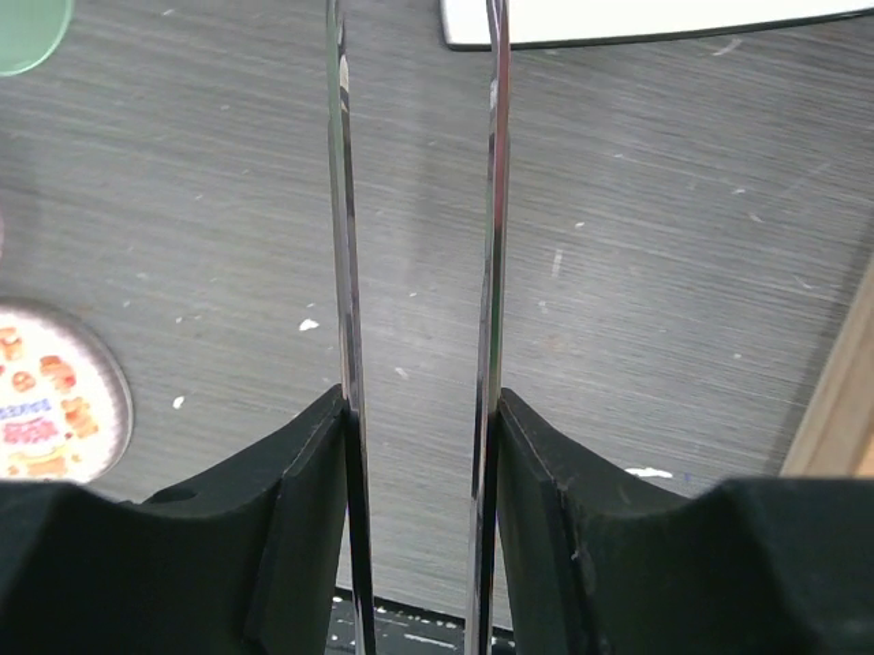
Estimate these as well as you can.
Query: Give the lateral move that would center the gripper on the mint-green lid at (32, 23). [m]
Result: 0.212 m to the left
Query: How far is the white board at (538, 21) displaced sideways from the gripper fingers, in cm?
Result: 5.5 cm to the right
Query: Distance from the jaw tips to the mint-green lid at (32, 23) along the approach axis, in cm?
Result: about 22.9 cm
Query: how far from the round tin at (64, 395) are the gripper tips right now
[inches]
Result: about 11.9 in
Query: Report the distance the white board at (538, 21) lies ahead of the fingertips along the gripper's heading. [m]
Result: about 0.198 m
